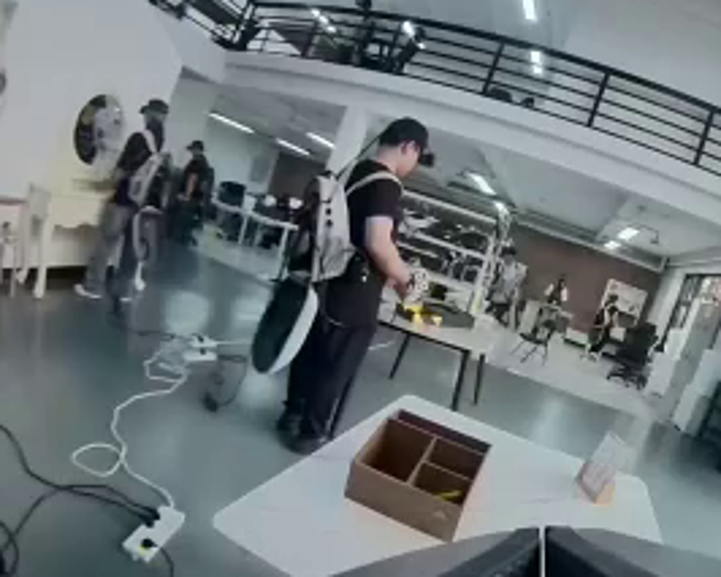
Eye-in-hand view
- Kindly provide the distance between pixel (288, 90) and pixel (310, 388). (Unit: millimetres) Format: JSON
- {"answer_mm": 4451}
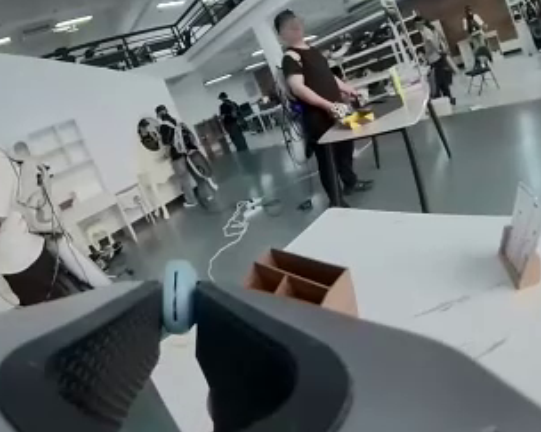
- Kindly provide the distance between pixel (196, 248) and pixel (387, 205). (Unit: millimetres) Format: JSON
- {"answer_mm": 1781}
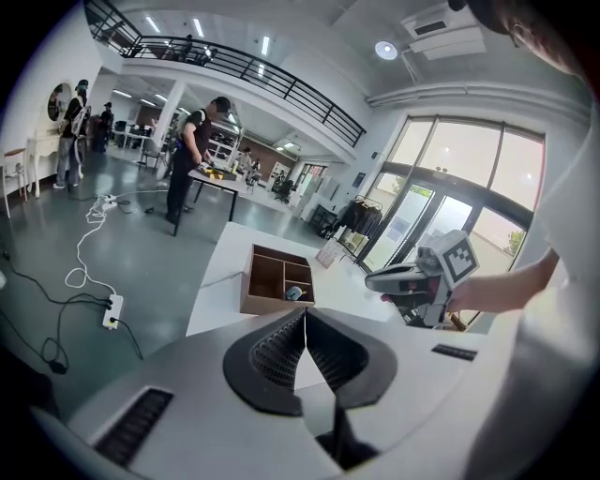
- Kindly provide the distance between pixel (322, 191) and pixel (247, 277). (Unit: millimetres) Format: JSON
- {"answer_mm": 4662}
